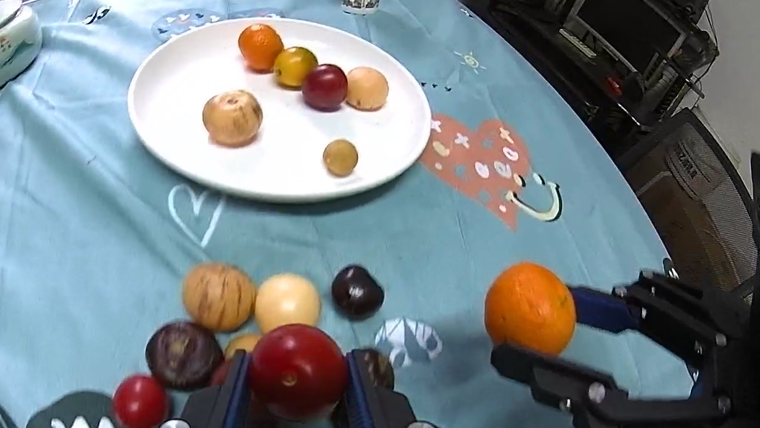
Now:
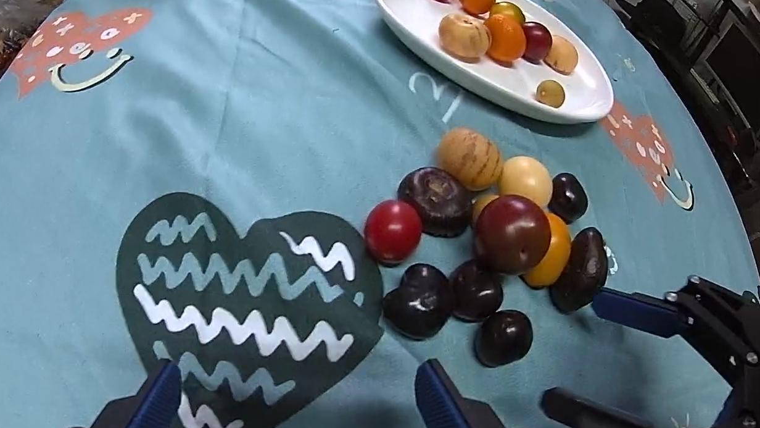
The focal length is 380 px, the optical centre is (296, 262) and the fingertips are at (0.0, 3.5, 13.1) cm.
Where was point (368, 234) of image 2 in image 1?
[117, 414]
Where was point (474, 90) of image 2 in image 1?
[235, 194]
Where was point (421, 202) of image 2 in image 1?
[162, 368]
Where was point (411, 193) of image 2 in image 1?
[153, 359]
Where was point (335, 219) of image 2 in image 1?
[96, 395]
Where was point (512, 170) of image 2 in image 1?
[268, 296]
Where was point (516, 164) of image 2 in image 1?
[272, 288]
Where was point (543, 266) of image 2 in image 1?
[308, 401]
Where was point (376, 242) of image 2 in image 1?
[124, 422]
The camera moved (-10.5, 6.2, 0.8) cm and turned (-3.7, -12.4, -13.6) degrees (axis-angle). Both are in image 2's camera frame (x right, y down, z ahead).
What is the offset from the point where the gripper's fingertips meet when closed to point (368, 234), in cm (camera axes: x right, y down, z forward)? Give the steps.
Same point in image 1: (117, 414)
Lens distortion: too large to triangulate
Depth by eye ≈ 18.5 cm
Right of the camera = (x - centre x) × depth / focal length = (368 - 296) × 18.5 / 380 = 3.5 cm
Down from the camera = (y - centre y) × depth / focal length = (234 - 262) × 18.5 / 380 = -1.4 cm
Offset = (right, down, depth) - fingertips = (3.5, -1.4, 18.5) - (0.0, 3.5, 13.1) = (3.5, -4.9, 5.4) cm
Between the fingers? no
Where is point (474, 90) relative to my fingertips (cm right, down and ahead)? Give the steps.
Same point in image 1: (235, 194)
Lens distortion: too large to triangulate
Depth by eye ≈ 23.5 cm
Right of the camera ≈ 13.0 cm
Down from the camera ≈ -12.6 cm
Offset = (right, down, depth) - fingertips = (13.0, -12.6, 23.5) - (0.0, 3.5, 13.1) = (13.0, -16.1, 10.4) cm
Between the fingers? no
